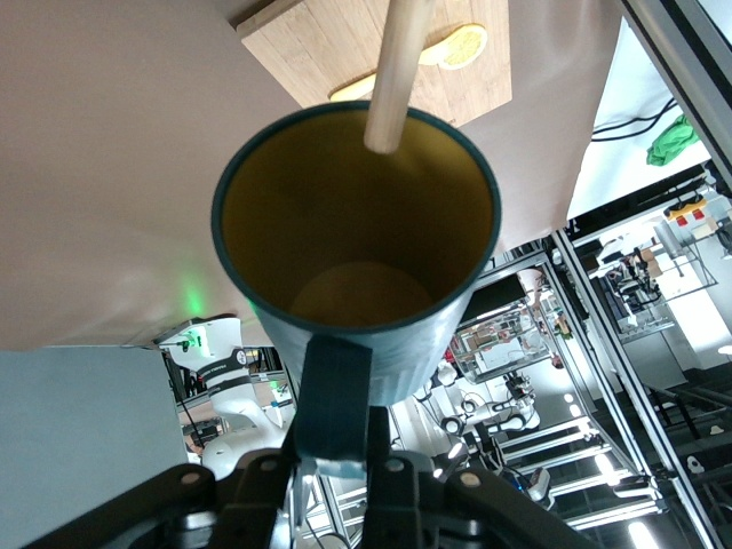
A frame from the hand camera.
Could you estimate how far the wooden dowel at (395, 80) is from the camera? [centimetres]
~10.8 cm.
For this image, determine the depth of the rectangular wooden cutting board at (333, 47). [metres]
~0.426 m.
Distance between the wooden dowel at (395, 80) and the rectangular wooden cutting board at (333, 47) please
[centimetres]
~36.5 cm.
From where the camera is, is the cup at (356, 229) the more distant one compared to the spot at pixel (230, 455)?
No.
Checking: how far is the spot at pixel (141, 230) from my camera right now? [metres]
~0.638 m.
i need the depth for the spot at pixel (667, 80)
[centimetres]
~44.0 cm.
